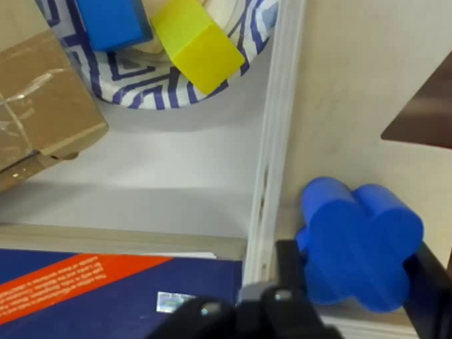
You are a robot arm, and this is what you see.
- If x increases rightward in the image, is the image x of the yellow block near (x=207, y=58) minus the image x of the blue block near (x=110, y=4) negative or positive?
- Positive.
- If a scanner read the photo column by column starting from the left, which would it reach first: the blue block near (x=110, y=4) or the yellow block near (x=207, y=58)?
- The blue block.
